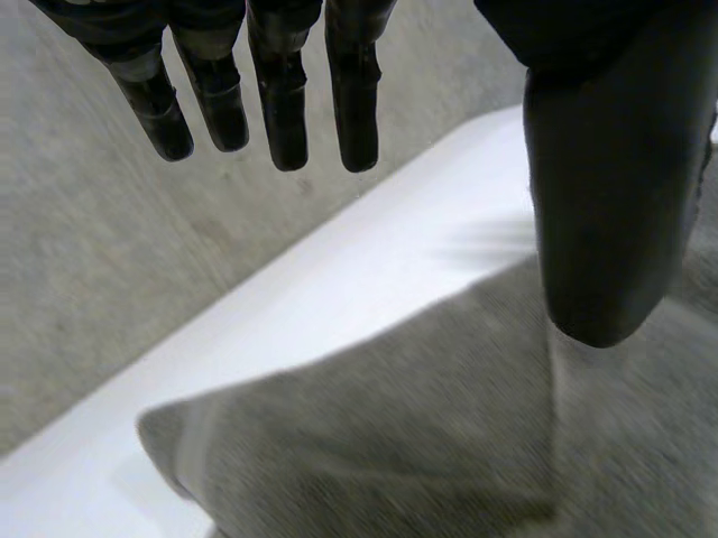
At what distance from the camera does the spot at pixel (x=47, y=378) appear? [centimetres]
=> around 57.9 centimetres
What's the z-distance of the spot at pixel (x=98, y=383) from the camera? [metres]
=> around 0.610 metres
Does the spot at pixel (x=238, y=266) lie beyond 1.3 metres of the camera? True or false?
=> false
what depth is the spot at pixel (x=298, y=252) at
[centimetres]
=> around 71.5 centimetres
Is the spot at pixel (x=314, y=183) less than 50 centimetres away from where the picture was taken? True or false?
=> false
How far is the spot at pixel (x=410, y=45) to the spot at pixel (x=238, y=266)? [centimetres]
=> around 55.7 centimetres
